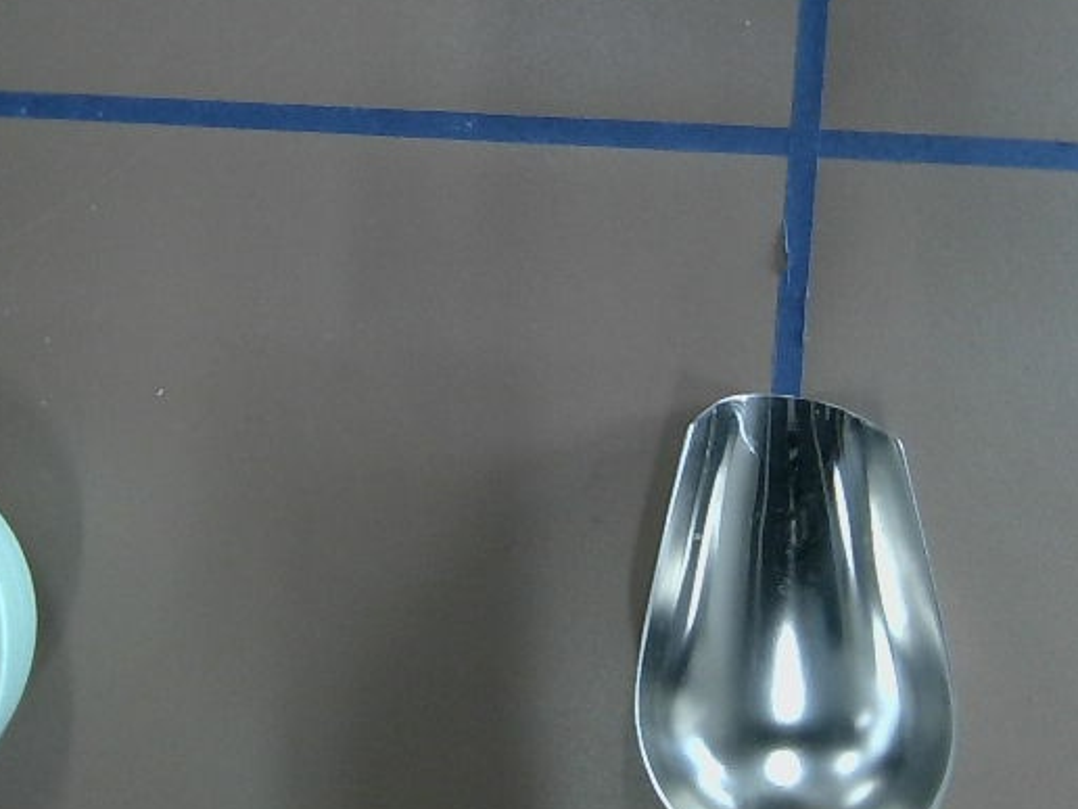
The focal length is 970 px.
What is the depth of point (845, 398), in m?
0.335
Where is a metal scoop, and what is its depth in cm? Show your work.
Pixel: (794, 730)
Opposite edges: (644, 633), (941, 633)
Apparent size = 941 − 644 = 297 px
Physical size ≈ 9.4 cm
Depth = focal length × physical size / apparent size = 970 × 9.4 / 297 = 30.7 cm
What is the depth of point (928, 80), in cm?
33.6
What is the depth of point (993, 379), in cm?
33.1
